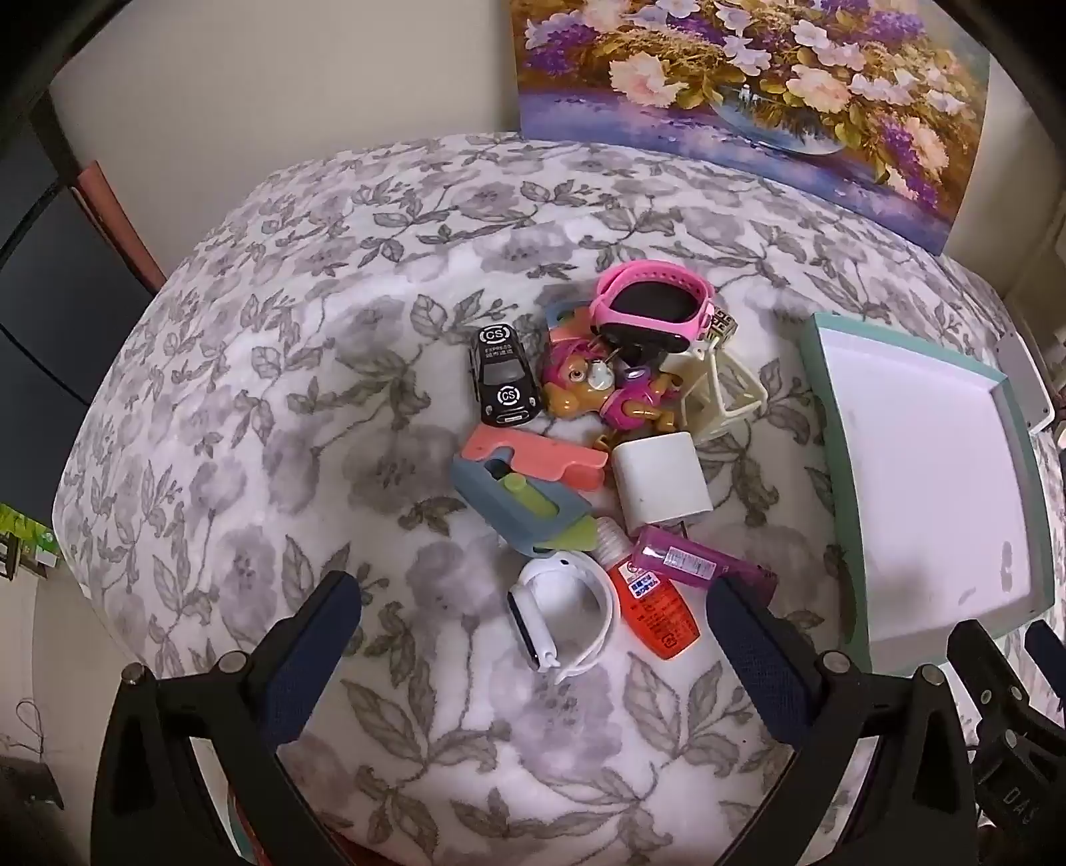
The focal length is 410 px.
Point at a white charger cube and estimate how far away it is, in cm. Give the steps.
Position in the image: (660, 482)
Opposite edges: (646, 437), (671, 522)
Size in the image = sqrt((671 - 646)^2 + (522 - 437)^2) = 89 px
Actual size: about 4.2 cm
Distance = focal length * actual size / size in the image = 410 * 4.2 / 89 = 19.3 cm
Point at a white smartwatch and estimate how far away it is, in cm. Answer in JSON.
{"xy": [545, 657], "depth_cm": 14.8}
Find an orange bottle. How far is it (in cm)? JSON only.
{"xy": [657, 611], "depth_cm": 16.5}
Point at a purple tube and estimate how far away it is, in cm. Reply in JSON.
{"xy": [660, 551], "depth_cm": 16.7}
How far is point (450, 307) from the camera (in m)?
0.274
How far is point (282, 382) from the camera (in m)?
0.263
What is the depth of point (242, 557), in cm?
20.9
